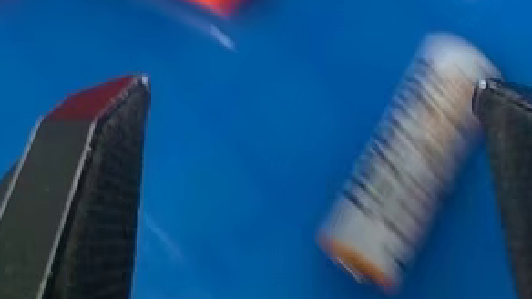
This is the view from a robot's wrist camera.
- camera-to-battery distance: 5.3 inches
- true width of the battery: 0.7 inches
